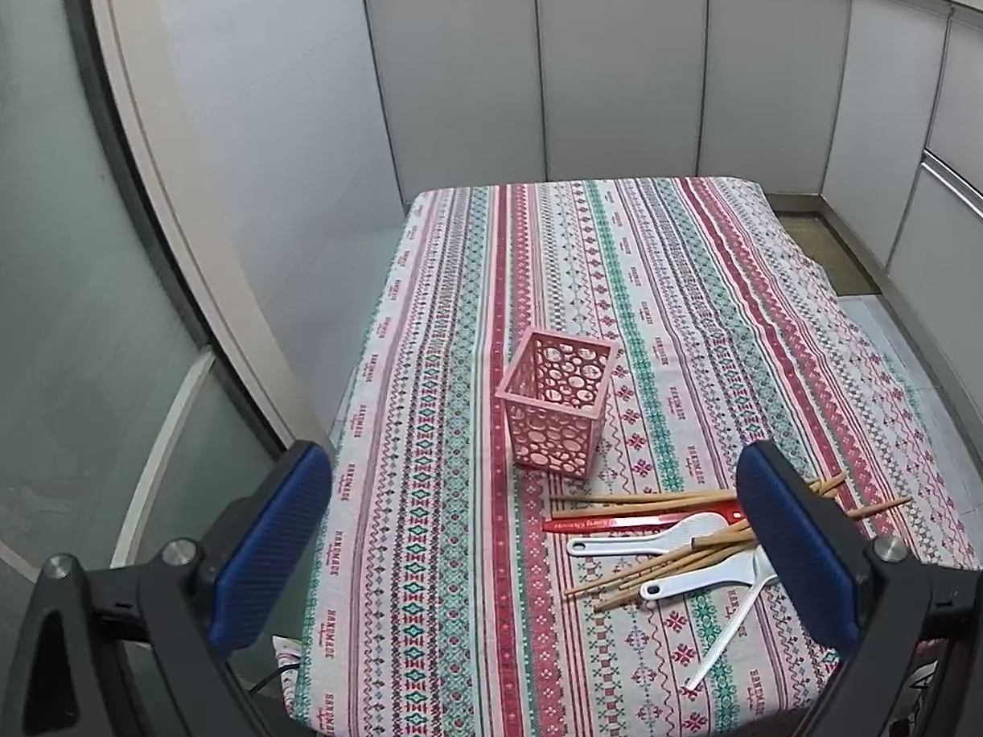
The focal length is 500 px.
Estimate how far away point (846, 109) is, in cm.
96.6
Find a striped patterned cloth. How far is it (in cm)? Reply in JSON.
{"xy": [443, 637], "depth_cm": 27.7}
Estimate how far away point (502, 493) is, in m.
0.372
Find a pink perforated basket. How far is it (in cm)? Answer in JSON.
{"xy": [555, 383], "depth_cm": 40.3}
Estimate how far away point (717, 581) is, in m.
0.295
